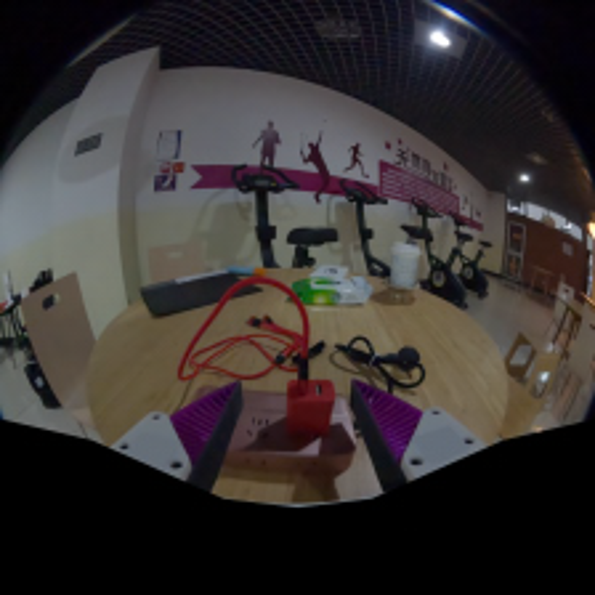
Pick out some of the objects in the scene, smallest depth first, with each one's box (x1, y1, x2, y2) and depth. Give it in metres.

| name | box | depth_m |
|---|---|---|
| red charger | [287, 380, 335, 436] | 0.165 |
| black power cord | [335, 335, 425, 393] | 0.291 |
| red cable | [258, 316, 303, 340] | 0.449 |
| white plastic bottle | [390, 242, 420, 290] | 0.572 |
| exercise bike | [231, 165, 337, 268] | 1.207 |
| exercise bike | [340, 181, 390, 276] | 2.123 |
| exercise bike | [401, 199, 468, 308] | 2.903 |
| exercise bike | [449, 212, 491, 298] | 3.479 |

